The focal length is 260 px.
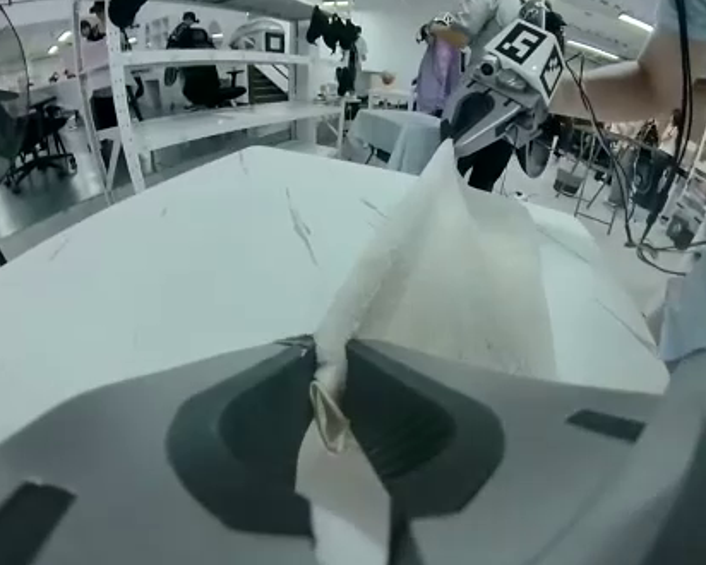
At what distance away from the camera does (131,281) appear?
0.195 metres

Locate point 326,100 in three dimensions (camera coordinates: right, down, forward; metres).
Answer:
(-0.232, -1.753, 2.084)

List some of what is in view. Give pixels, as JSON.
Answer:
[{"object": "towel", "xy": [456, 271]}]

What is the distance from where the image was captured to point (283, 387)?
0.088m

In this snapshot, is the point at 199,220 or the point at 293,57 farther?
the point at 293,57

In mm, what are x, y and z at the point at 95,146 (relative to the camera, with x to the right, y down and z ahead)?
(-1394, -649, 865)

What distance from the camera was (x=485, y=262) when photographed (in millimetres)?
260

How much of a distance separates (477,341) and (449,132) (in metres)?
0.253

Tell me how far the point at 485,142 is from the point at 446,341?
0.245 meters

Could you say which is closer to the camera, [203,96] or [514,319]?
[514,319]

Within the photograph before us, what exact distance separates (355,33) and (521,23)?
216.4cm

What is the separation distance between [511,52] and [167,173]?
195.6cm

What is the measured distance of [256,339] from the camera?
0.183m

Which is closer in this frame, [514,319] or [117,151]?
[514,319]

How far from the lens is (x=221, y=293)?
0.208 m

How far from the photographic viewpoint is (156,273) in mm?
209

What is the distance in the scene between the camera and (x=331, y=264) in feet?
0.831

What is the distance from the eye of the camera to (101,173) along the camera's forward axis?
0.981 m
